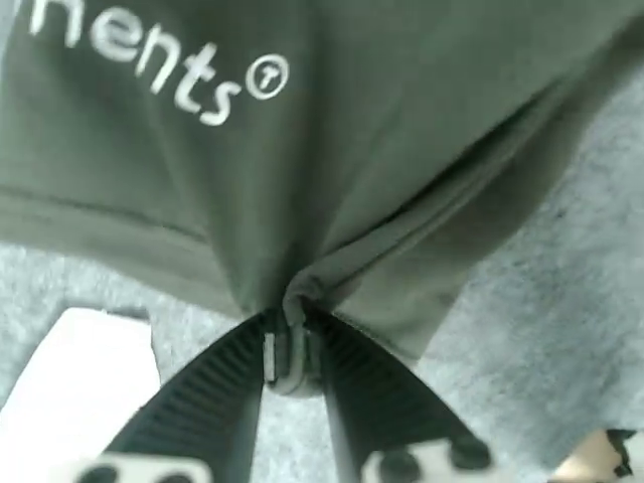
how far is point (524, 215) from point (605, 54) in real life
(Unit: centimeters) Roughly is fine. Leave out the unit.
5
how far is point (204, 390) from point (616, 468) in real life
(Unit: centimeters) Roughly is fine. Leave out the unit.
21
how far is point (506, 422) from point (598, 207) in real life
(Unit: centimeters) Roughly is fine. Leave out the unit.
10
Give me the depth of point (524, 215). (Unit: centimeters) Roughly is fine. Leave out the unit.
15
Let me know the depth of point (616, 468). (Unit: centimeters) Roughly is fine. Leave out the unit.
21
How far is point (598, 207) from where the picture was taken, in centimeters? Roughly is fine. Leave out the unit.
16
